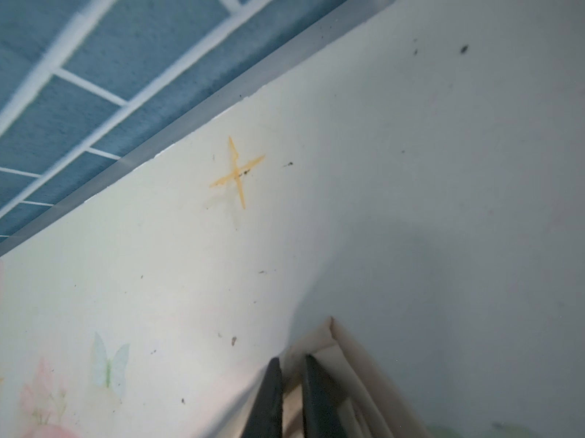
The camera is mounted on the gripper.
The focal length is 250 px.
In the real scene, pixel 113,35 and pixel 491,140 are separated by 161 mm, point to point.
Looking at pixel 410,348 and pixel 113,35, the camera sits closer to pixel 410,348.
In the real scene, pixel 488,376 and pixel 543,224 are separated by 45 mm, point to point.
